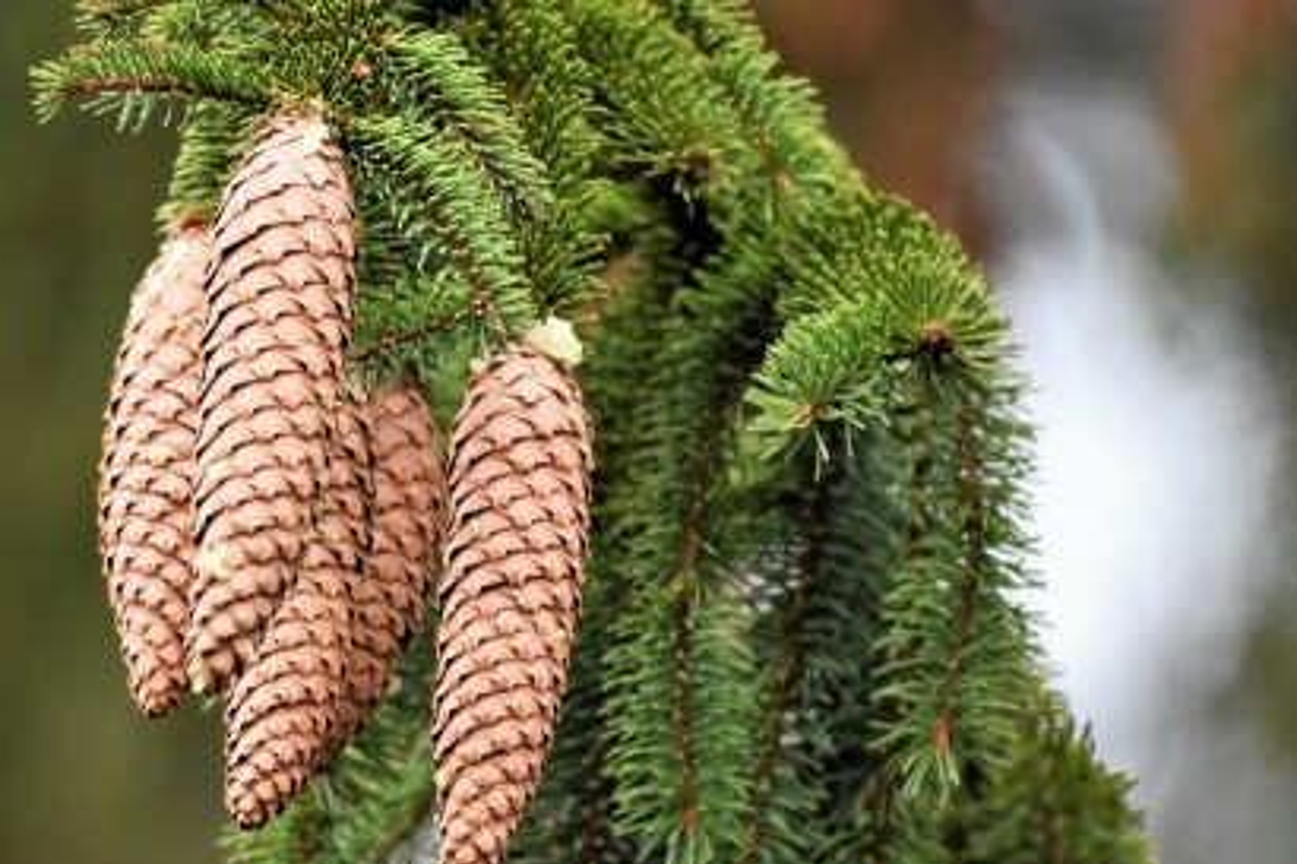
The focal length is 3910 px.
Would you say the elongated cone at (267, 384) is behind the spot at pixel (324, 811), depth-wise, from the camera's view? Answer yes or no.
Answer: No.
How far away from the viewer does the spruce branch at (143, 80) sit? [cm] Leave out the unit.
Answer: 90.3
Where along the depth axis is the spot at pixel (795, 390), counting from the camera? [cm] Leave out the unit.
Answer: 92.7
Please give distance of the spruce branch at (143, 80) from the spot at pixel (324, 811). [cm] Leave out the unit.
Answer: 24.1
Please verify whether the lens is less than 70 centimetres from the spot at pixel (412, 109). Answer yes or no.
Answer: No.
